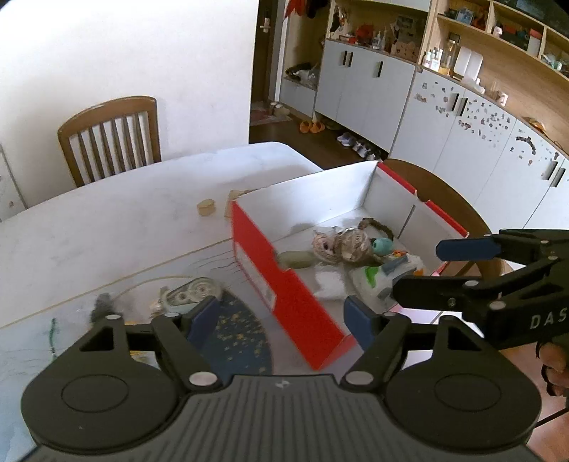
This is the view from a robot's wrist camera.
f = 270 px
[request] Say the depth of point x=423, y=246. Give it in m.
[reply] Roughly 0.408 meters.
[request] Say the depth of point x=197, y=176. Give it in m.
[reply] Roughly 0.525 meters.
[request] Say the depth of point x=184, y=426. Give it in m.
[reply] Roughly 0.042 meters.
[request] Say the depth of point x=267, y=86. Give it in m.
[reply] Roughly 2.797 meters.
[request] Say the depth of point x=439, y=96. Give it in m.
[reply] Roughly 1.406 meters.
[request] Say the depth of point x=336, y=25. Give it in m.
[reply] Roughly 1.875 meters.
